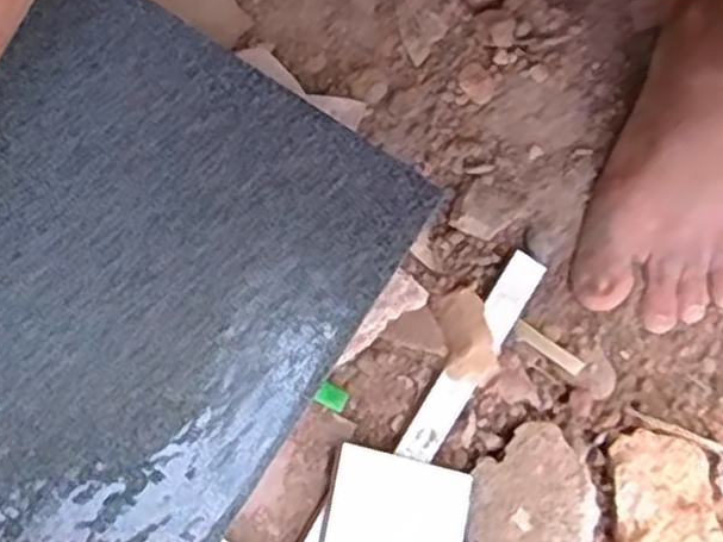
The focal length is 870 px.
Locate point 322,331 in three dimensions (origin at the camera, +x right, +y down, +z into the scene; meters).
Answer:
(-0.018, 0.026, 0.380)

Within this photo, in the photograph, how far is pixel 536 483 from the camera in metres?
0.472

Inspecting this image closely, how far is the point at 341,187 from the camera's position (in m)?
0.395

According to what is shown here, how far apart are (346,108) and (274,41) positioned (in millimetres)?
60

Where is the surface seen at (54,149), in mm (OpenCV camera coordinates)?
(-135, -54, 364)

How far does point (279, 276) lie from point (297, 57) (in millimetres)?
178

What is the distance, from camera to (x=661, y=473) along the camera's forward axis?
495 millimetres

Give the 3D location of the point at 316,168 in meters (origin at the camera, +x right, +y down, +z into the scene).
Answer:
(-0.021, -0.046, 0.394)

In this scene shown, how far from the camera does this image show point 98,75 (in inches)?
14.83

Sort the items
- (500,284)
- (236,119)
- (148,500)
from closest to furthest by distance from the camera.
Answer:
(148,500) < (236,119) < (500,284)

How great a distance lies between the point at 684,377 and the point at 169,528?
0.306 meters

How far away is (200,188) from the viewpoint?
0.378 meters

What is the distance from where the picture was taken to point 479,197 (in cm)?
50.4

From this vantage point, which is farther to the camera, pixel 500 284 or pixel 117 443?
pixel 500 284

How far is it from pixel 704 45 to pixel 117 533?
0.366 metres

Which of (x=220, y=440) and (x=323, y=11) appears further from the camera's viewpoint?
(x=323, y=11)

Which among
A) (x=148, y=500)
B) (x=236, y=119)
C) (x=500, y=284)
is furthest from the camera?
(x=500, y=284)

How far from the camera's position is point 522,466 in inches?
18.71

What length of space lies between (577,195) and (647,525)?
178 mm

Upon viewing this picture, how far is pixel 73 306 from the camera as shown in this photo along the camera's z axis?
1.157 ft

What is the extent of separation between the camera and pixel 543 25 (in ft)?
1.767

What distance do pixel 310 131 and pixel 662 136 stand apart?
0.210 m

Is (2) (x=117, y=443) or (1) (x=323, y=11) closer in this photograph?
(2) (x=117, y=443)
